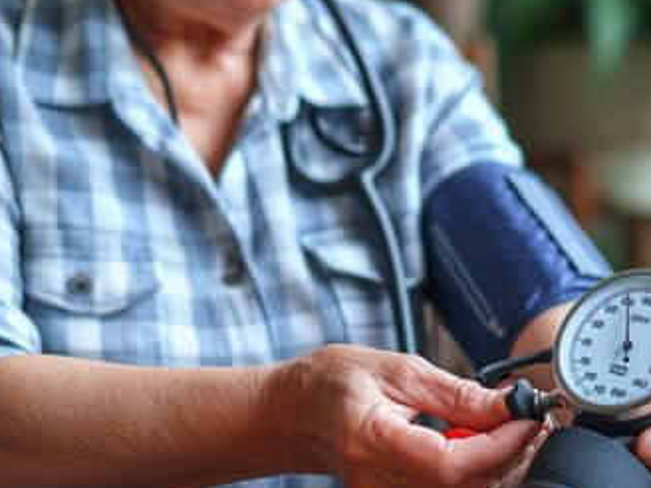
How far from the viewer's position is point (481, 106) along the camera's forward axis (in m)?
1.32

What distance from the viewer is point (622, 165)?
112 inches

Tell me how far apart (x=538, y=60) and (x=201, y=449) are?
84.0 inches

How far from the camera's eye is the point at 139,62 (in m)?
1.25

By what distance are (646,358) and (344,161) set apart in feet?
1.53

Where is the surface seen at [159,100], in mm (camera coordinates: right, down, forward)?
(-129, -112, 1237)

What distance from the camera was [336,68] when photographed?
4.26ft

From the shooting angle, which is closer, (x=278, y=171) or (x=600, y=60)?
(x=278, y=171)

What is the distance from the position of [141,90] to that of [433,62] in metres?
0.26

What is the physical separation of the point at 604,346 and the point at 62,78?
52 centimetres

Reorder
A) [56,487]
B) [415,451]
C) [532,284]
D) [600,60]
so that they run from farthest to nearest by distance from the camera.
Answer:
1. [600,60]
2. [532,284]
3. [56,487]
4. [415,451]

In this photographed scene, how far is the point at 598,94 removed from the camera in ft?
9.29

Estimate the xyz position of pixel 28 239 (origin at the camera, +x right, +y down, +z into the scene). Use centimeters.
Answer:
(-21, 0, 114)

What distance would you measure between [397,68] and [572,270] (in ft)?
0.84

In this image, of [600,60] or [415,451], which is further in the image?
[600,60]

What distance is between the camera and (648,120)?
111 inches

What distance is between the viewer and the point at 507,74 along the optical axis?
2996 mm

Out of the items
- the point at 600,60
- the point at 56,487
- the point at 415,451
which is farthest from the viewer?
the point at 600,60

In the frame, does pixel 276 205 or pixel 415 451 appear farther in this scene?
pixel 276 205

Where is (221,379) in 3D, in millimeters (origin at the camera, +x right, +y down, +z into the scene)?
(-60, 78, 912)

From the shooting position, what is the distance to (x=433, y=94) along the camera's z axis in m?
1.30

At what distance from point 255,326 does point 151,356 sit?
0.27 feet

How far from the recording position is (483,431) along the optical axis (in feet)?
2.72
